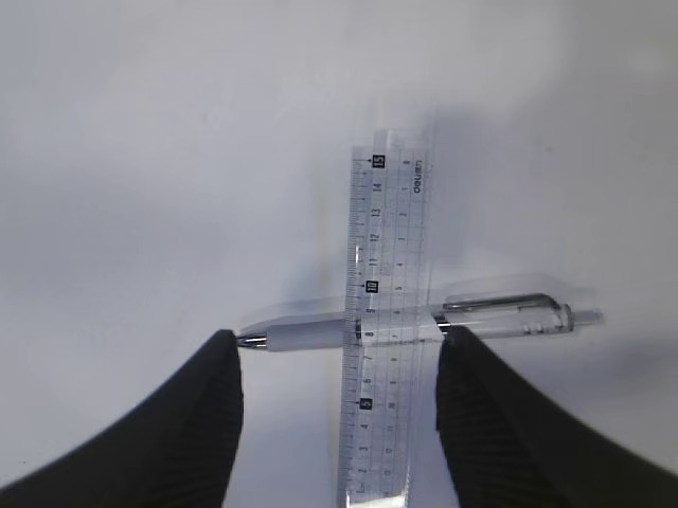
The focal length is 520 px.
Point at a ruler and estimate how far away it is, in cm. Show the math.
Position in the image: (389, 171)
Opposite edges: (345, 319), (419, 322)
Apparent span = √((419 - 345)² + (322 - 319)²) = 74 px
Actual span ≈ 3.0 cm
Distance = focal length × actual span / apparent span = 520 × 3.0 / 74 = 21.1 cm
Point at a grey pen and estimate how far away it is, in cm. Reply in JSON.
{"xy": [533, 312], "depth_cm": 20.8}
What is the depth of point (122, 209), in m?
0.234
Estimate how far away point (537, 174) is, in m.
0.213
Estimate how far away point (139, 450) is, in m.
0.072
